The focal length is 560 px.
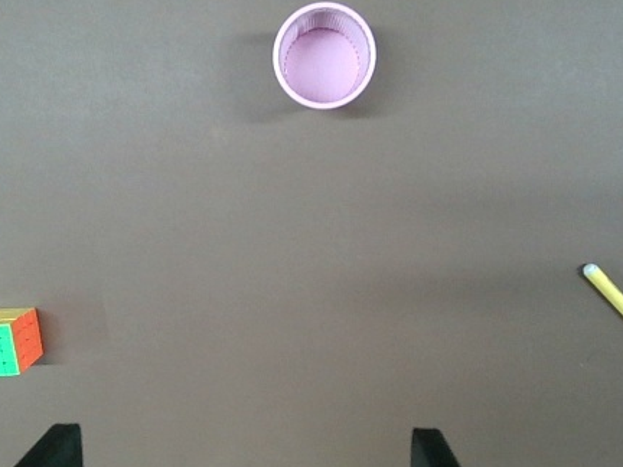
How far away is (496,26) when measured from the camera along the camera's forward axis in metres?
0.59

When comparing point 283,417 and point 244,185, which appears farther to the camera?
point 283,417

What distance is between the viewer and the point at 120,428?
66.5 cm

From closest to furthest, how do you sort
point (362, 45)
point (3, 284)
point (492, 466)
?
point (362, 45)
point (3, 284)
point (492, 466)

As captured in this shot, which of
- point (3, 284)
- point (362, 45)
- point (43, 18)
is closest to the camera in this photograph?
point (362, 45)

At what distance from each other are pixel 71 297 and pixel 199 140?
0.24m

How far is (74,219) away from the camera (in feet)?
2.03

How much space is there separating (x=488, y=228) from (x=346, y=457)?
320 mm

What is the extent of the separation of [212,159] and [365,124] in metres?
0.17

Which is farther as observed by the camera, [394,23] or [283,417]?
[283,417]

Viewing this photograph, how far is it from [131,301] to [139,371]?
8.6cm

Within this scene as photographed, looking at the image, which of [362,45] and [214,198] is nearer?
[362,45]

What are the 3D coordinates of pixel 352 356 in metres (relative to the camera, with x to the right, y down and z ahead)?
(0.047, 0.144, 0.650)

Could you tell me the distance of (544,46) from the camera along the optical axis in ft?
1.94

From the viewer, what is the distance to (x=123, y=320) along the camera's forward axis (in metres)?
0.64

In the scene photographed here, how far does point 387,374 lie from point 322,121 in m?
0.30

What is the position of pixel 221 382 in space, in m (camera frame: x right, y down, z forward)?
(-0.107, 0.178, 0.655)

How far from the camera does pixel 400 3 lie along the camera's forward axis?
1.905 ft

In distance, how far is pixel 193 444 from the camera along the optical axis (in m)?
0.67

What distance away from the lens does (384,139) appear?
60.5 centimetres

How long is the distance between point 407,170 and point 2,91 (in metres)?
0.45

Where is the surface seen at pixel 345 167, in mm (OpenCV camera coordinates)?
(36, -71, 611)

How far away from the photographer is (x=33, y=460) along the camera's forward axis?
0.12m
